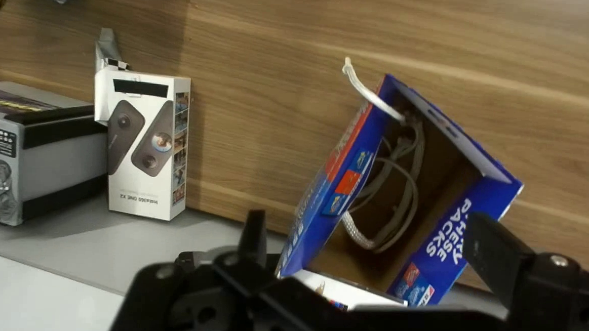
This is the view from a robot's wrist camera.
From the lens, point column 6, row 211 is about 49 cm away.
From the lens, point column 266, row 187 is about 64 cm away.
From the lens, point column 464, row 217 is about 40 cm away.
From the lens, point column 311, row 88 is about 58 cm away.
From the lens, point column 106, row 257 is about 52 cm away.
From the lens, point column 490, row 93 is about 54 cm away.
